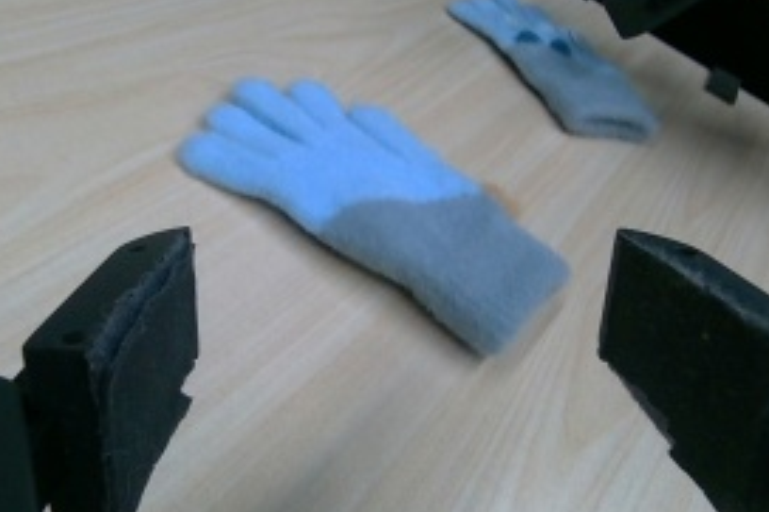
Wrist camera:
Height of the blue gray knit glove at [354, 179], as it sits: 1.8 centimeters
